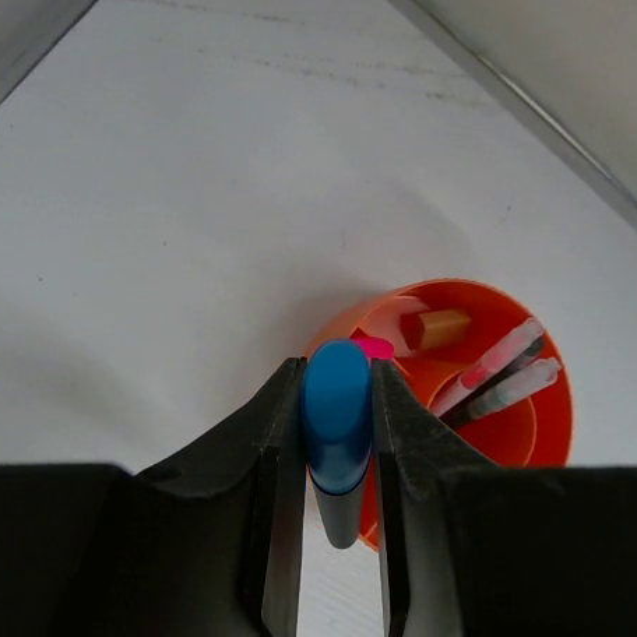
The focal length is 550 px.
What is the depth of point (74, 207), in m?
0.314
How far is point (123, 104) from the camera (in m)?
0.326
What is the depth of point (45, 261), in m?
0.307
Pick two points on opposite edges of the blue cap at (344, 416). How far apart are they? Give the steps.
Real size ≈ 1.2 cm
Endpoints: (302, 417), (371, 416)
Apparent size = √((371 − 302)² + (417 − 416)²) = 69 px
